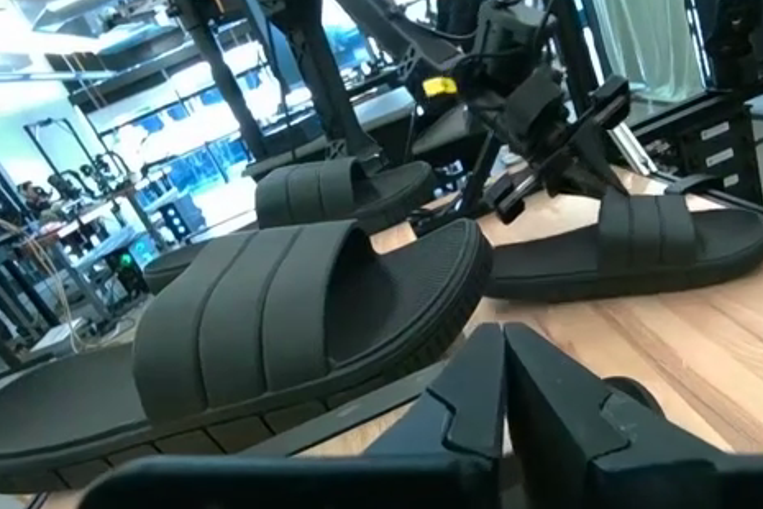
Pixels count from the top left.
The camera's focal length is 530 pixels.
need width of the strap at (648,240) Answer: approximately 7.6 centimeters
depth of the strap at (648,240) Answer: approximately 44.2 centimeters
